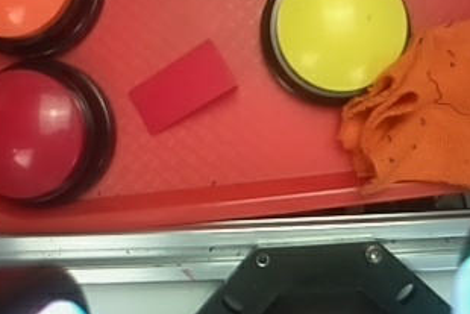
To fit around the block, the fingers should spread 3.2 cm.
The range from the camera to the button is 26.3 cm.
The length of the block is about 6.1 cm.
